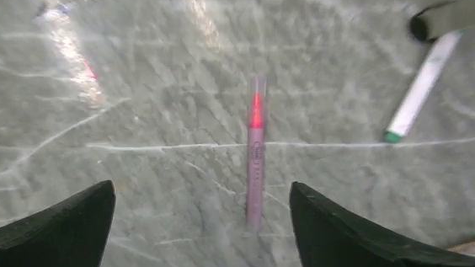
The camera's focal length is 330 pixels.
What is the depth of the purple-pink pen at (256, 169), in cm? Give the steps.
Real size ≈ 12.1 cm
Edges: (255, 230), (258, 77)
Size in pixels = √((258 − 255)² + (230 − 77)²) = 153 px
Depth = focal length × real size / size in pixels = 330 × 12.1 / 153 = 26.1 cm
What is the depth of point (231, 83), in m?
0.252
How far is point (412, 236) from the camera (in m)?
0.277
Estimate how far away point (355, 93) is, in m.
0.258
